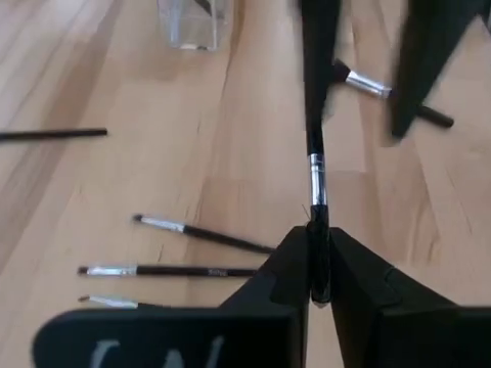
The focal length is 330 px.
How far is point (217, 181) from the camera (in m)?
0.26
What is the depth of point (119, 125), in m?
0.28
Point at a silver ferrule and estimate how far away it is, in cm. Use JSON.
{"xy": [318, 177], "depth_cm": 11.5}
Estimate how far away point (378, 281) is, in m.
0.07
